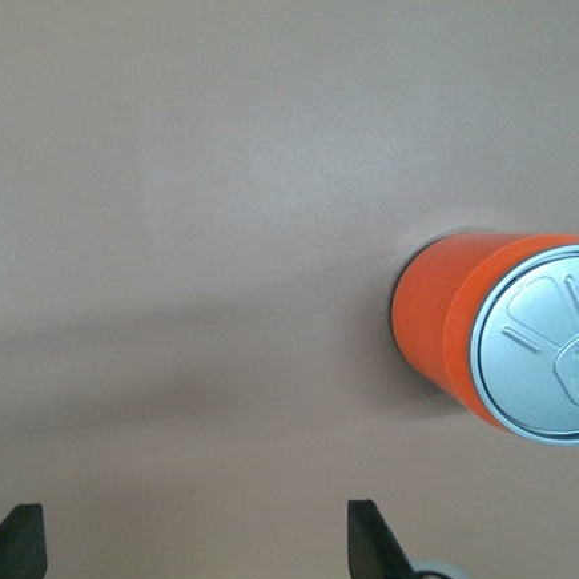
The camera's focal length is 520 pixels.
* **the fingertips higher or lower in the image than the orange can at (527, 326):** lower
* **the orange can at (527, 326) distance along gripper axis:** 246 millimeters
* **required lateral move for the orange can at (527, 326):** right
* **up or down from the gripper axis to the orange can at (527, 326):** up
